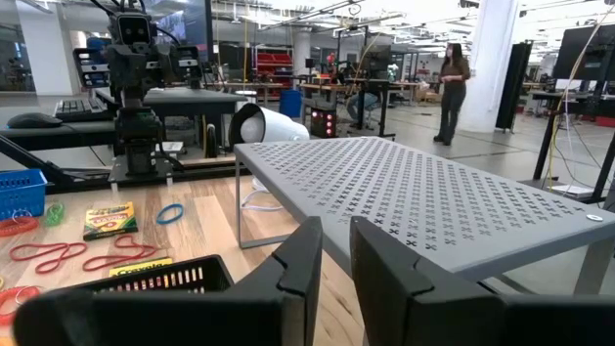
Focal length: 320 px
Which of the two, the spot at pixel x=230, y=54 or the spot at pixel x=126, y=57, is further from the camera?
A. the spot at pixel x=230, y=54
B. the spot at pixel x=126, y=57
=> A. the spot at pixel x=230, y=54
distance from camera to the spot at pixel x=525, y=173?
A. 1.41 m
B. 2.82 m
=> B. 2.82 m
The spot at pixel x=53, y=61 and the spot at pixel x=509, y=173: which is further from the camera?
A. the spot at pixel x=509, y=173
B. the spot at pixel x=53, y=61
=> B. the spot at pixel x=53, y=61
